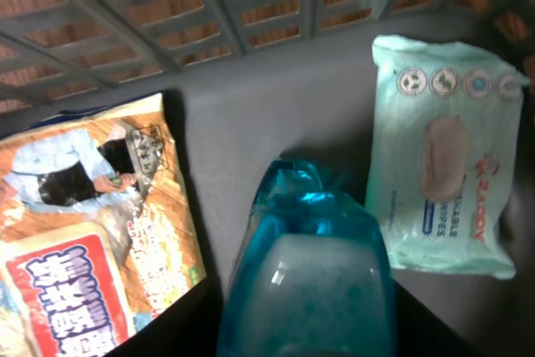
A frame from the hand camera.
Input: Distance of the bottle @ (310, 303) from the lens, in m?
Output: 0.065 meters
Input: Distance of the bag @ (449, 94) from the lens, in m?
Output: 0.156 meters
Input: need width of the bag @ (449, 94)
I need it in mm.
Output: 69 millimeters
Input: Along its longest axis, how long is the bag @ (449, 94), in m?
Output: 0.118 meters
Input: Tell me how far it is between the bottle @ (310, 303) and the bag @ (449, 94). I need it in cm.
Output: 13.3 centimeters
